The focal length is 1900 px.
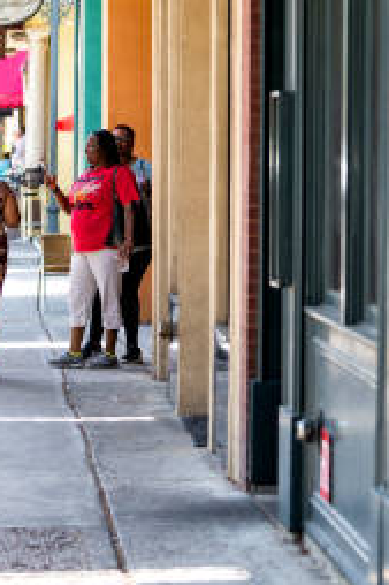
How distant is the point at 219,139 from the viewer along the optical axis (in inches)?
416

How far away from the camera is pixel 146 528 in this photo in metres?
8.40

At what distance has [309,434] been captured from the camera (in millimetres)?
7566

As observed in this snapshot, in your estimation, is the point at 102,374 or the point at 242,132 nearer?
the point at 242,132

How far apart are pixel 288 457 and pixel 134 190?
6624 mm

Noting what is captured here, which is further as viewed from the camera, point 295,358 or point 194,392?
point 194,392

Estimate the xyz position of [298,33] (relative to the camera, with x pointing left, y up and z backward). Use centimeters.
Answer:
(-43, 107, -788)

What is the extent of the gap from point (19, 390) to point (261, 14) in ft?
17.1

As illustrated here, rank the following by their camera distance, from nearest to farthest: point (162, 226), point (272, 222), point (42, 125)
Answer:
point (272, 222) < point (162, 226) < point (42, 125)

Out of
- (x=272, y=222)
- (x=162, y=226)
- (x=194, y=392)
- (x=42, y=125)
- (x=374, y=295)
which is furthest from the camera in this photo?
(x=42, y=125)

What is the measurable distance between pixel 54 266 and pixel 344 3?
1735 cm

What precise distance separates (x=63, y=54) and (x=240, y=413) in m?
25.9

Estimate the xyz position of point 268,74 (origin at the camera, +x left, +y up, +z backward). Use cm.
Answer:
(-34, 100, -879)

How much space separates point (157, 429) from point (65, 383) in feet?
8.05

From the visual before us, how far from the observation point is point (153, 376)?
565 inches

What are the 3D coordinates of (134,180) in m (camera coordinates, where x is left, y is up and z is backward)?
(0.45, 0.84, -14.33)

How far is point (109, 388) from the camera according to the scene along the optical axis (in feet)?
44.8

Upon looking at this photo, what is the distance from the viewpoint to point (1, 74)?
146 ft

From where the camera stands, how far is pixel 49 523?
28.0ft

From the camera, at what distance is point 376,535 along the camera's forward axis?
618 cm

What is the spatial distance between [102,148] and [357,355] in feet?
25.2

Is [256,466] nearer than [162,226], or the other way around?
[256,466]

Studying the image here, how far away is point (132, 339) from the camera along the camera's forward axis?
1535 cm
